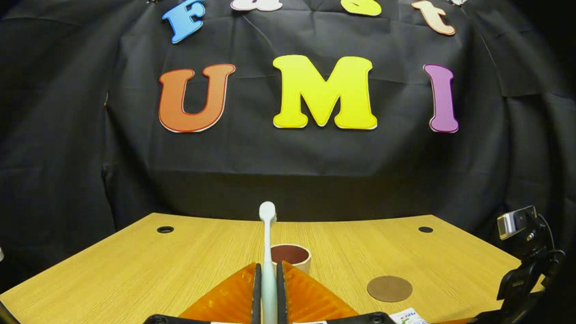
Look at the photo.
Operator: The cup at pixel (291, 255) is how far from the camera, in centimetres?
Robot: 35.3cm
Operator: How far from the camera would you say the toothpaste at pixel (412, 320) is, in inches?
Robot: 8.3in
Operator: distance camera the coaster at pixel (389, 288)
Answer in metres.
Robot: 0.314m
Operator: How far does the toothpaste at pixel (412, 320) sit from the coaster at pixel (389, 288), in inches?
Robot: 4.1in
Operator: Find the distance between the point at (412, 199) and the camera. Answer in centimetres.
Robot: 71.6cm
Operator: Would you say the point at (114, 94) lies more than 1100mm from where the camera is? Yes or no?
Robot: No
